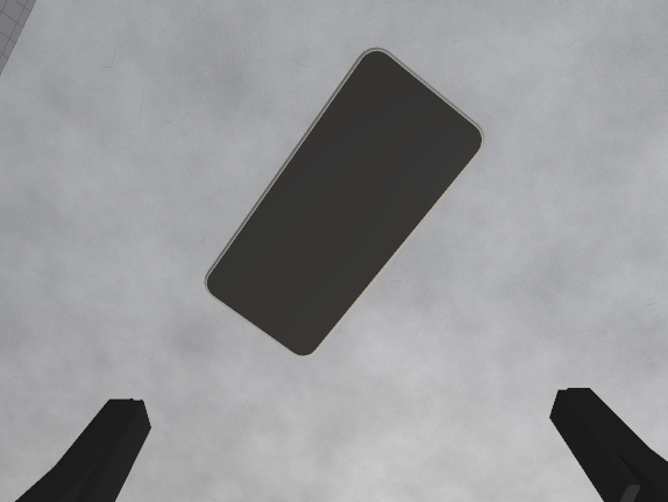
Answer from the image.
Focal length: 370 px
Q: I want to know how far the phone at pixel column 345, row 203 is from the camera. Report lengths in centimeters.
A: approximately 18.7 centimeters
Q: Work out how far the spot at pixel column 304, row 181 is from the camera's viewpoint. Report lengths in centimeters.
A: approximately 18.6 centimeters
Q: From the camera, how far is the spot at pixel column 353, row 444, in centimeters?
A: approximately 22.9 centimeters
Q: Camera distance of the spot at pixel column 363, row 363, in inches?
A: approximately 8.5 inches
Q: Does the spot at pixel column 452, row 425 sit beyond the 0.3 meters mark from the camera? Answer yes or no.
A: no
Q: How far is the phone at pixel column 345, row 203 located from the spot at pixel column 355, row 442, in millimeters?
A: approximately 145 millimeters
